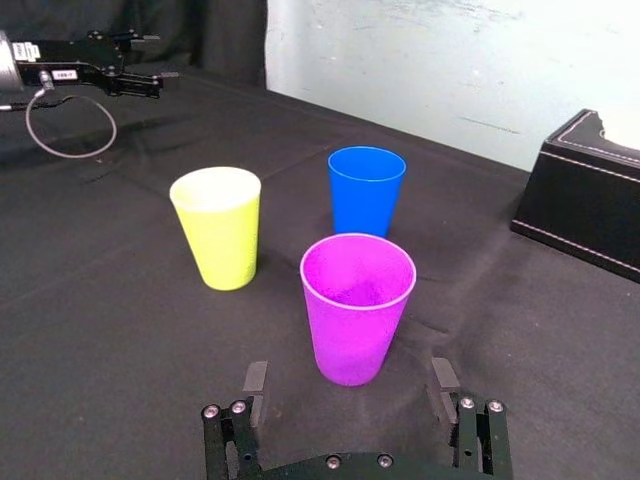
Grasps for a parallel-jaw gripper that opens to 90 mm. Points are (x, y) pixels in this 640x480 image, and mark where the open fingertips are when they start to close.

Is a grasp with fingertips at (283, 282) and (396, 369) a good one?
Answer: Yes

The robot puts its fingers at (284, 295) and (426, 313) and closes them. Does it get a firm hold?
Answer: Yes

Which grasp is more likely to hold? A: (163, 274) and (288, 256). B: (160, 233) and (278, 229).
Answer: B

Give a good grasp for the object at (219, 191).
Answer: [[163, 229], [276, 214]]

